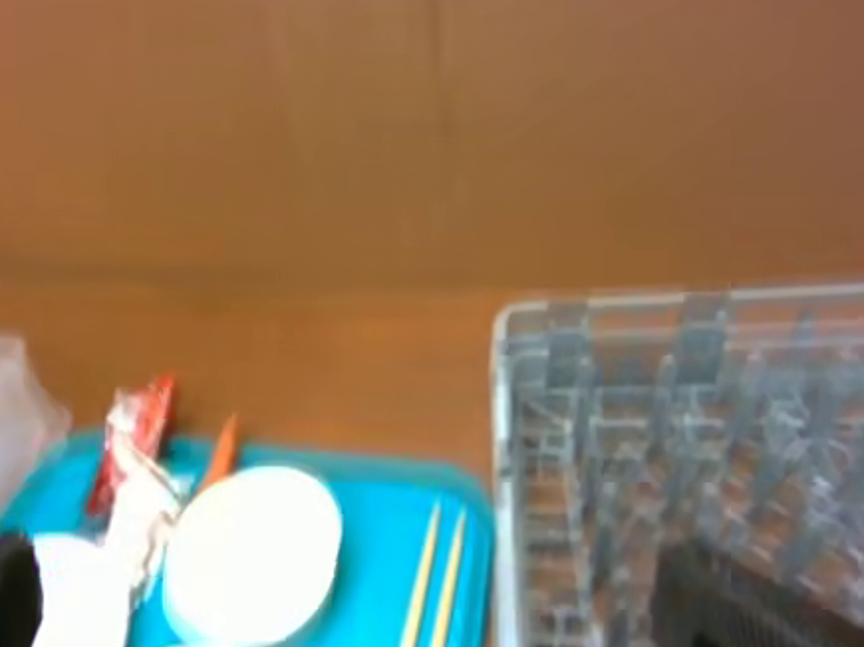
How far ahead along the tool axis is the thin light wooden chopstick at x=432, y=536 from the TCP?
28.4 cm
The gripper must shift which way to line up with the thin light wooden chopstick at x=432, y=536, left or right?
Right
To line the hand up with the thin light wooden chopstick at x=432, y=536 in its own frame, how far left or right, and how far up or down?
Right 6.1 cm and down 25.3 cm
